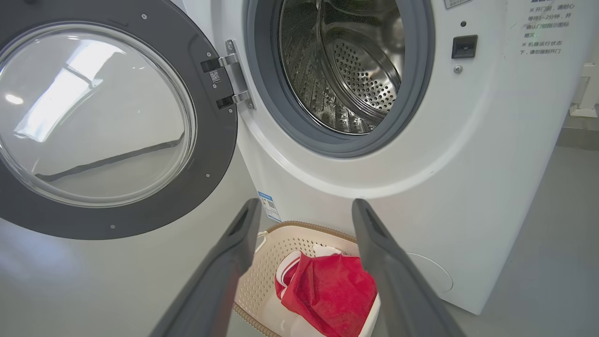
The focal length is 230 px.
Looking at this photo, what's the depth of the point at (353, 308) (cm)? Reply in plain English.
The distance from the camera to the point at (353, 308) is 34.9 cm.
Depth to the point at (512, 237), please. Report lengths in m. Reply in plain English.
The point at (512, 237) is at a depth of 0.269 m.
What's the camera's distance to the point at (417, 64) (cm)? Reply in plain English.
Seen from the camera, the point at (417, 64) lies at a depth of 25.6 cm.
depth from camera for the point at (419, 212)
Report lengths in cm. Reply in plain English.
The point at (419, 212) sits 34.1 cm from the camera.
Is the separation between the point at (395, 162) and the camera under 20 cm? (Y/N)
N
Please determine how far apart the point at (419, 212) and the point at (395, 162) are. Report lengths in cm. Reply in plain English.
The Euclidean distance from the point at (419, 212) to the point at (395, 162) measures 8.3 cm.
